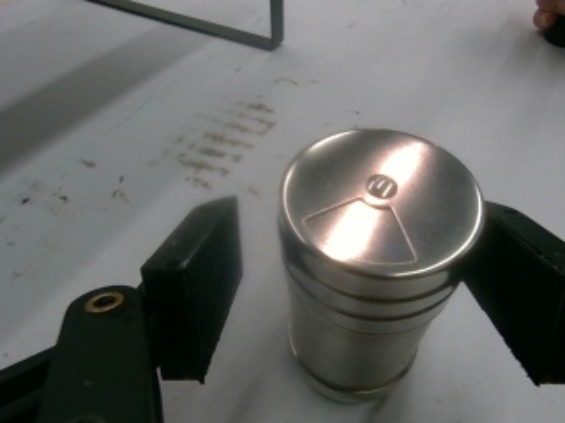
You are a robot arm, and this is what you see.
How wide do my fingers need to spread to hold the shiny steel canister?
[A] 3.1 cm
[B] 2.1 cm
Answer:
A
what depth is the shiny steel canister at
[A] 3.4 cm
[B] 14.9 cm
[C] 31.5 cm
[D] 7.1 cm
Answer:
D
